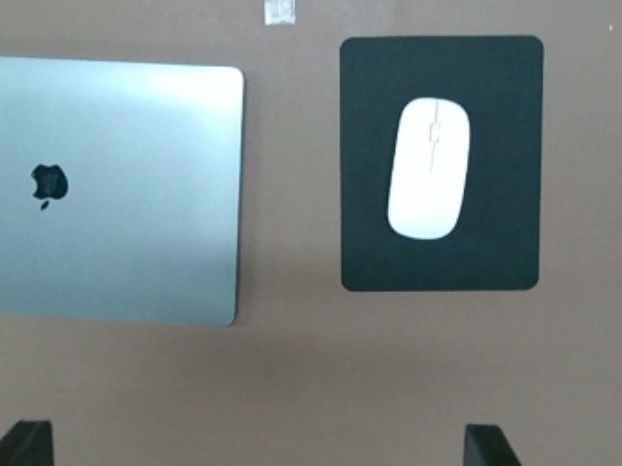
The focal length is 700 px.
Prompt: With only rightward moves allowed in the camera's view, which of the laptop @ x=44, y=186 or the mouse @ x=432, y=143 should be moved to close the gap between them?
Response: the laptop

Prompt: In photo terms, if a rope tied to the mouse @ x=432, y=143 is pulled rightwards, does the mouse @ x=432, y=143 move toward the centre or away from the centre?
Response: away from the centre

